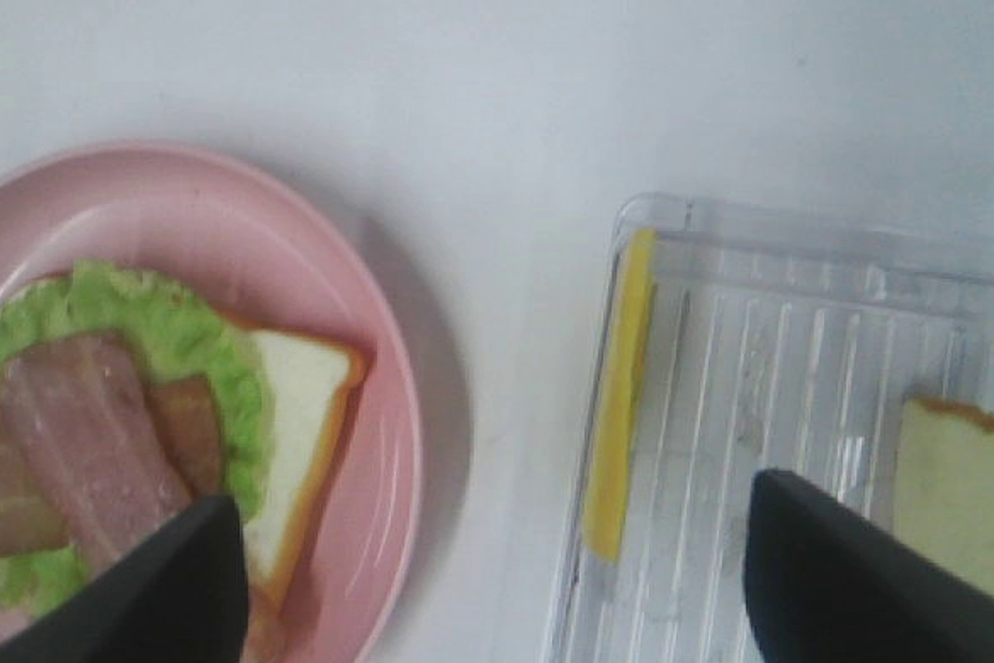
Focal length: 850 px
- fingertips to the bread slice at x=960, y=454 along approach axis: 10.8 cm.
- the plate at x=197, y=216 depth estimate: 30.2 cm.
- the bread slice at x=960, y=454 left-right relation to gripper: Right.
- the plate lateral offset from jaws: Left: 9.6 cm.
